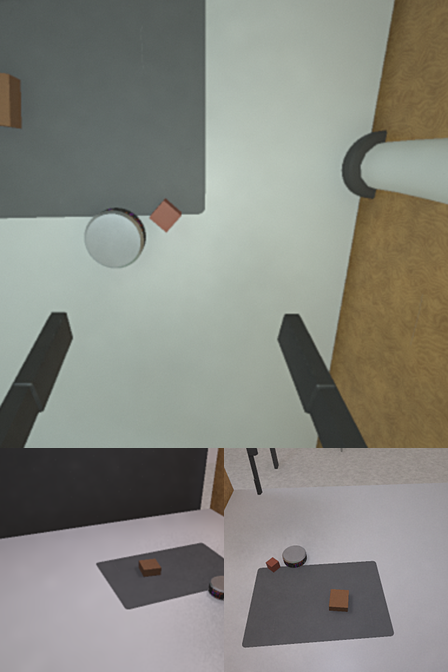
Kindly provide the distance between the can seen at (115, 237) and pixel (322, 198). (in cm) 30.3
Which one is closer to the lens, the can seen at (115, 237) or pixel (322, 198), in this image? can seen at (115, 237)
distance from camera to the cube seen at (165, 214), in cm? 37.8
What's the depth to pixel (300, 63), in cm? 39.7
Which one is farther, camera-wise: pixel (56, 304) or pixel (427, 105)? pixel (56, 304)
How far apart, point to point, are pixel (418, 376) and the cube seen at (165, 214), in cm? 34.8
